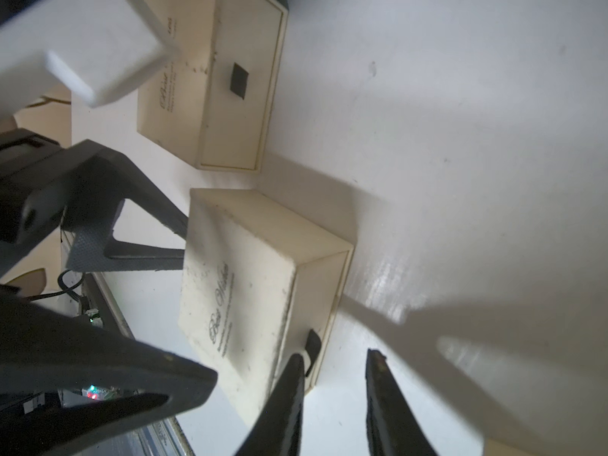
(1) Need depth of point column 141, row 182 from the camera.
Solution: 16 centimeters.
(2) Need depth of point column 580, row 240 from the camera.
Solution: 6 centimeters.
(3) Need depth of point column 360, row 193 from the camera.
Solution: 10 centimeters.
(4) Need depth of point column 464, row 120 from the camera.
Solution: 7 centimeters.
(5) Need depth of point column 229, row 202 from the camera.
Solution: 12 centimeters.
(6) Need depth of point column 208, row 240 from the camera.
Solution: 13 centimeters.
